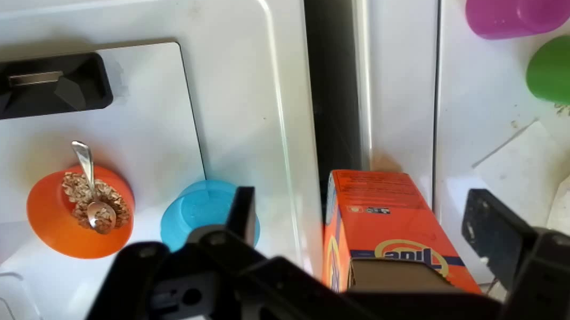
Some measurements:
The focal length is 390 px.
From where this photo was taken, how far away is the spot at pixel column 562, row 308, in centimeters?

about 8.2 centimeters

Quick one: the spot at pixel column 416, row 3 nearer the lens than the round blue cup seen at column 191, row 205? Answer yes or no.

yes

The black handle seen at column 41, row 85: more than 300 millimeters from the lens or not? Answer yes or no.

yes

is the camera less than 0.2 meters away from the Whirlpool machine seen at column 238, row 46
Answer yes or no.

no

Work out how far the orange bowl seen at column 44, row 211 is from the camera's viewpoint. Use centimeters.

about 47.1 centimeters

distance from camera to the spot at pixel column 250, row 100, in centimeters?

about 46.4 centimeters

